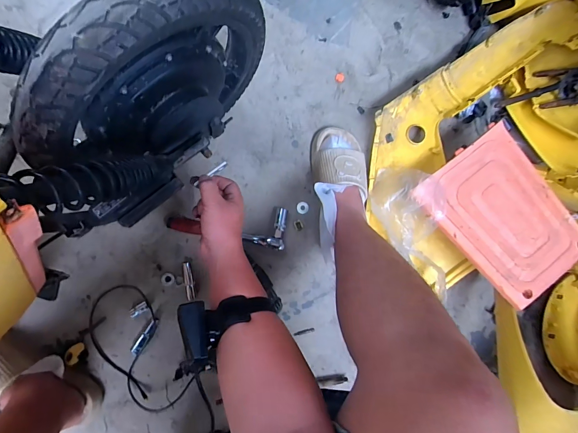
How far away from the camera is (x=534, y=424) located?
0.682 meters

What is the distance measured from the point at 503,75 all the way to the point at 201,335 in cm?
85.5

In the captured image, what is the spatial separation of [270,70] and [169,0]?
0.427 m

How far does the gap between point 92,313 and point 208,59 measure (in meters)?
0.536

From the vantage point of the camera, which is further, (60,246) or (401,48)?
(401,48)

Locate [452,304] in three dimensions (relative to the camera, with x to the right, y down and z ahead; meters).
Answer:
(0.398, 0.214, 0.806)

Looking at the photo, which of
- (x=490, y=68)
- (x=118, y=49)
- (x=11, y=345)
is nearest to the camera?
(x=118, y=49)

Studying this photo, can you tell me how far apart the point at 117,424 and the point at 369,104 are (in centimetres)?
87.7

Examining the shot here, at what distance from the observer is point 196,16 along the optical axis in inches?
13.45

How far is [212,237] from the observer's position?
449 millimetres

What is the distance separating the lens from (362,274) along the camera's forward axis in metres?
0.441

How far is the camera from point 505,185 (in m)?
0.699

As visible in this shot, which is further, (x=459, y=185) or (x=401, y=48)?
(x=401, y=48)

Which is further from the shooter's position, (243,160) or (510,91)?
(510,91)

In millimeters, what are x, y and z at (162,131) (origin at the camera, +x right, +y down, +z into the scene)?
(-175, -117, 440)

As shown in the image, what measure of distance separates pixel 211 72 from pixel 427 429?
488 mm

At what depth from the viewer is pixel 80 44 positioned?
294 millimetres

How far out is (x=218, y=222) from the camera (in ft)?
1.477

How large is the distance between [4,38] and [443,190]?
733 mm

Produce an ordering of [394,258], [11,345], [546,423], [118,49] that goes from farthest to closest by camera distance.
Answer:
[546,423] → [11,345] → [394,258] → [118,49]

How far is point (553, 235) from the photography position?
2.254ft

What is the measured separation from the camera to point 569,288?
2.595 feet

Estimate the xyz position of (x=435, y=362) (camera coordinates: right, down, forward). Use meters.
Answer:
(0.124, 0.124, 0.281)
